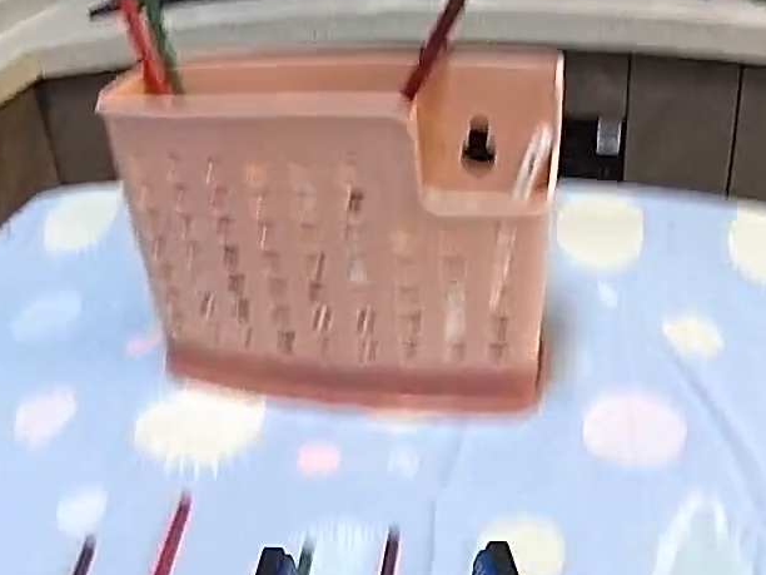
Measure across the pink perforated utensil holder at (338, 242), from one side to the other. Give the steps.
Real size ~ 15.9 cm
Edge pixels: (326, 401), (330, 50)
Size in pixels = sqrt((330 - 326)**2 + (401 - 50)**2) = 351 px
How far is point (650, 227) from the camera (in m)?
0.435
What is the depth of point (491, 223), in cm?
28.8
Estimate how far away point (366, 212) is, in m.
0.293
